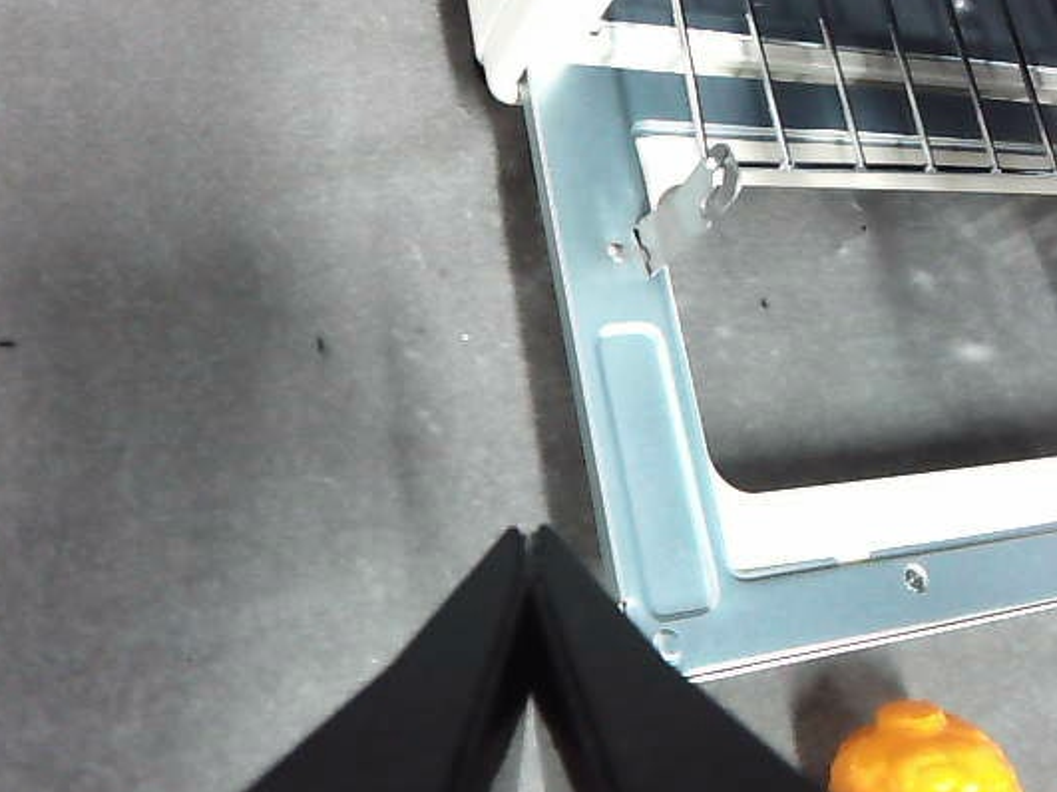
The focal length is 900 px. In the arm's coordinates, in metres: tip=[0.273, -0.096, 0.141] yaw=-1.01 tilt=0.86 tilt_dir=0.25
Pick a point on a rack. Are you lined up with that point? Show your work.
Rack: at (892, 52)
Where the gripper would land if lowered vertically: (377, 650)
Gap right in the image ≈ 0.156 m
Gap up in the image ≈ 0.195 m
Image right, in the arm's axes = (cos(yaw), sin(yaw)) = (cos(-1.01), sin(-1.01)) = (0.532, -0.847)
Image up, in the arm's axes = (-sin(yaw), cos(yaw)) = (0.847, 0.532)
Move = gap right * image right + gap up * image up = 0.156 * (0.532, -0.847) + 0.195 * (0.847, 0.532) = (0.248, -0.028) m
New position = tip + move = (0.273, -0.096) + (0.248, -0.028) = (0.521, -0.124) m
Distance to move = sqrt(0.248^2 + (-0.028)^2) = 0.250 m
Lined up (within 0.02 m)? 0.250 >= 0.02, so no
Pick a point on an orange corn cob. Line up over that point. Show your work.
Orange corn cob: at (924, 759)
Where the gripper would land if lowered vertically: (377, 650)
Gap right in the image ≈ 0.132 m
Gap up in the image ≈ -0.025 m
Image right, in the arm's axes = (cos(yaw), sin(yaw)) = (cos(-1.01), sin(-1.01)) = (0.532, -0.847)
Image up, in the arm's axes = (-sin(yaw), cos(yaw)) = (0.847, 0.532)
Move = gap right * image right + gap up * image up = 0.132 * (0.532, -0.847) + (-0.025) * (0.847, 0.532) = (0.049, -0.125) m
New position = tip + move = (0.273, -0.096) + (0.049, -0.125) = (0.322, -0.221) m
Distance to move = sqrt(0.049^2 + (-0.125)^2) = 0.134 m
Already lined up (within 0.02 m)? 0.134 >= 0.02, so no
